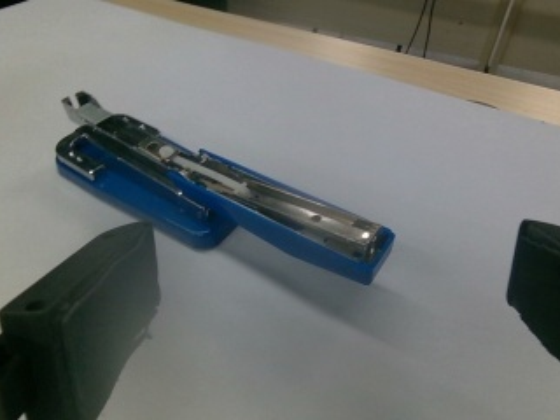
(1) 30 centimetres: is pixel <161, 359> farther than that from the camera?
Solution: no
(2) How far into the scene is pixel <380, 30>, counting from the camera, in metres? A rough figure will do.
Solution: 1.33 metres from the camera.
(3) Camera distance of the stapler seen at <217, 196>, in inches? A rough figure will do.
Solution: That's 7 inches.
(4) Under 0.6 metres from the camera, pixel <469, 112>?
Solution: yes
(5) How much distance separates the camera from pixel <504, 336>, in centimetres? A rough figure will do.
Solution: It's roughly 16 centimetres from the lens.
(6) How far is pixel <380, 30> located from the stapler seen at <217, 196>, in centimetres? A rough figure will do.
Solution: 137 centimetres
